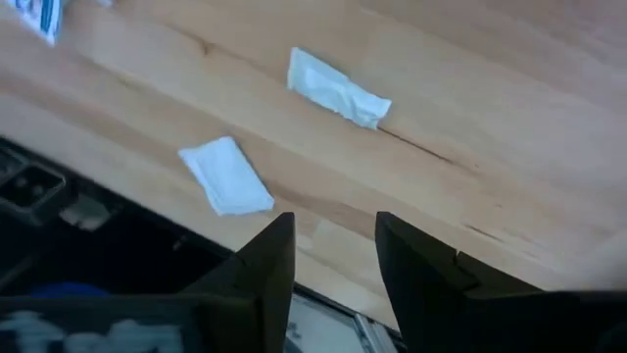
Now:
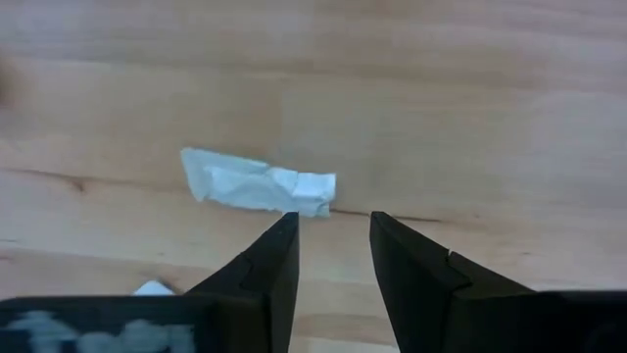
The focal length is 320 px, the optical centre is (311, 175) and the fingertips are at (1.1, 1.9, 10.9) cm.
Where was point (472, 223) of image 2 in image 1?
[471, 169]
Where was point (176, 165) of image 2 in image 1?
[285, 57]
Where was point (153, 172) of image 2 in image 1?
[265, 56]
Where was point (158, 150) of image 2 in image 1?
[276, 42]
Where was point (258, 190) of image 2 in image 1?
[334, 95]
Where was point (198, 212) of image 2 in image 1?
[284, 97]
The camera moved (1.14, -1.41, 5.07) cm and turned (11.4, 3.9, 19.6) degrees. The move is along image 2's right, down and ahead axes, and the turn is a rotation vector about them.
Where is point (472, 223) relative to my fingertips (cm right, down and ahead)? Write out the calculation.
Same point in image 1: (471, 169)
Lens distortion: small
Without the rotation = (471, 169) rotated by (-11.4, -3.9, -19.6) degrees = (445, 183)
Disparity in y = 183 - 223 = -40 px
Pixels from centre = 183 - 175 = 8 px
Depth = (focal length × move down - pixels from centre × move ahead) / disparity = (320 × (-1.41) - 8 × 5.07) / (-40) = (-451.2 - 40.56) / (-40) = -491.76 / (-40) = 12.3 cm
Right of the camera = (x - centre x) × depth / focal length = (472 - 311) × 12.3 / 320 = 6.2 cm
Down from the camera = (y - centre y) × depth / focal length = (223 - 175) × 12.3 / 320 = 1.8 cm
From the fingertips = (right, down, depth) - fingertips = (6.2, 1.8, 12.3) - (1.1, 1.9, 10.9) = (5.1, -0.1, 1.4) cm
Would closing now pinch that exact spot? no
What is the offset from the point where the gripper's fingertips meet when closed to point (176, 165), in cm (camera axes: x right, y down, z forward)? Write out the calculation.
Same point in image 1: (285, 57)
Lens distortion: small
Without the rotation = (285, 57) rotated by (-11.4, -3.9, -19.6) degrees = (239, 141)
Disparity in x = 239 - 176 = 63 px
Pixels from centre = 239 - 311 = -72 px
Depth = (focal length × move right - pixels from centre × move ahead) / disparity = (320 × 1.14 - (-72) × 5.07) / 63 = (364.8 - (-365.04)) / 63 = 729.84 / 63 = 11.6 cm
Right of the camera = (x - centre x) × depth / focal length = (176 - 311) × 11.6 / 320 = -4.9 cm
Down from the camera = (y - centre y) × depth / focal length = (165 - 175) × 11.6 / 320 = -0.4 cm
From the fingertips = (right, down, depth) - fingertips = (-4.9, -0.4, 11.6) - (1.1, 1.9, 10.9) = (-6.0, -2.3, 0.7) cm
Would closing now pinch that exact spot? no
